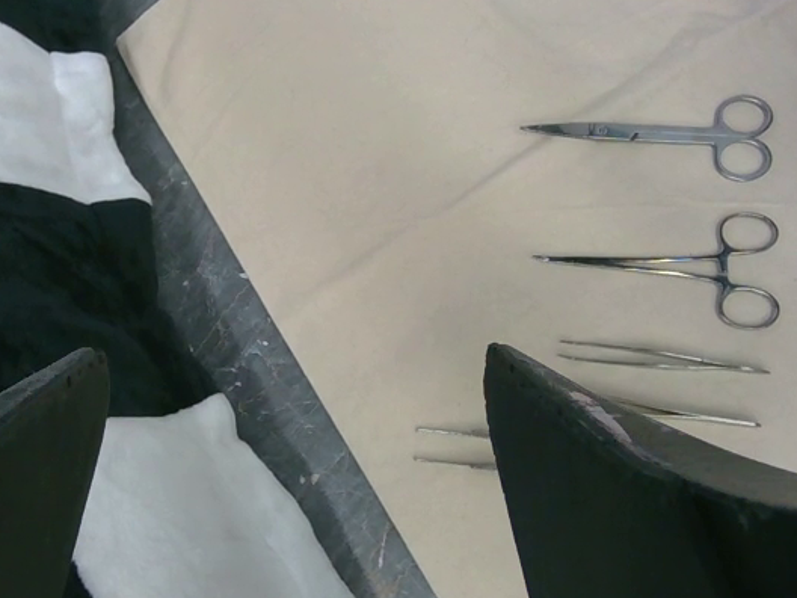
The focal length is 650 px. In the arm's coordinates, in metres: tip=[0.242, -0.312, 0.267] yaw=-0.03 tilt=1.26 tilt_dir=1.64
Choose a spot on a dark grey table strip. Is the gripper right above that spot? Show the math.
Dark grey table strip: at (231, 332)
Where the gripper would land: (426, 459)
Gap right in the image ≈ -0.124 m
Gap up in the image ≈ 0.086 m
Image right, in the arm's axes = (cos(yaw), sin(yaw)) = (cos(-0.03), sin(-0.03)) = (1.000, -0.030)
Image up, in the arm's axes = (-sin(yaw), cos(yaw)) = (0.030, 1.000)
Move = gap right × image right + gap up × image up = -0.124 × (1.000, -0.030) + 0.086 × (0.030, 1.000) = (-0.121, 0.090) m
Goal = tip + move = (0.242, -0.312) + (-0.121, 0.090) = (0.121, -0.222) m
Length of the move = √((-0.121)² + 0.090²) = 0.151 m
Lined up (within 0.02 m)? 0.151 ≥ 0.02, so no
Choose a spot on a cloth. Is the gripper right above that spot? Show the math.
Cloth: at (346, 61)
Where the gripper would land: (426, 459)
Gap right in the image ≈ -0.036 m
Gap up in the image ≈ 0.277 m
Image right, in the arm's axes = (cos(yaw), sin(yaw)) = (cos(-0.03), sin(-0.03)) = (1.000, -0.030)
Image up, in the arm's axes = (-sin(yaw), cos(yaw)) = (0.030, 1.000)
Move = gap right × image right + gap up × image up = -0.036 × (1.000, -0.030) + 0.277 × (0.030, 1.000) = (-0.028, 0.278) m
Goal = tip + move = (0.242, -0.312) + (-0.028, 0.278) = (0.214, -0.034) m
Length of the move = √((-0.028)² + 0.278²) = 0.279 m
Lined up (within 0.02 m)? 0.279 ≥ 0.02, so no
